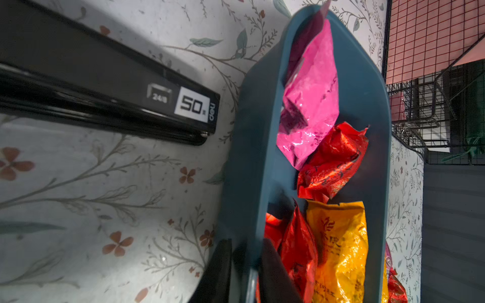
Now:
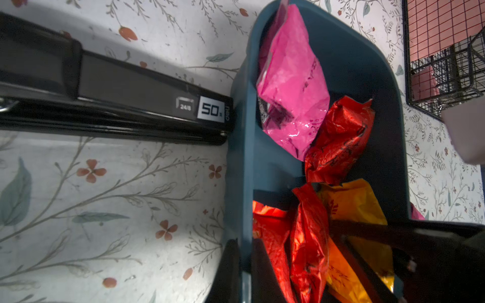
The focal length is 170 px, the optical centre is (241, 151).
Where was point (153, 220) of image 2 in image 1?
[100, 232]
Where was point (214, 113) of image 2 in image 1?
[196, 109]
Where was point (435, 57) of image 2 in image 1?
[407, 85]
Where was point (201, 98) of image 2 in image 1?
[182, 89]
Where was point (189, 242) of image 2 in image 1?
[147, 257]
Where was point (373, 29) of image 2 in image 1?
hidden
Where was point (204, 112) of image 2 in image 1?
[183, 108]
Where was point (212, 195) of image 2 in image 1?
[181, 203]
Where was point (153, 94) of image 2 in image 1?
[110, 73]
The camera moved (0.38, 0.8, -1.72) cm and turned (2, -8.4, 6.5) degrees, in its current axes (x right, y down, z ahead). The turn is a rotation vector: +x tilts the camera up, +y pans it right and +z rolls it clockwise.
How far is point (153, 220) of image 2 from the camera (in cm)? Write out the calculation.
Same point in image 1: (100, 232)
Lens distortion: small, but non-square pixels can throw off triangulation
Depth by eye ≈ 12.4 cm
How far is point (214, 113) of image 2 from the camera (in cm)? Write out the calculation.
Same point in image 1: (196, 109)
Lens distortion: small
Corrected for the turn = (196, 109) rotated by (-2, 8.4, -6.5) degrees = (218, 120)
Parallax in y = 120 − 113 = 7 px, too small to triangulate
Depth by eye ≈ 11.1 cm
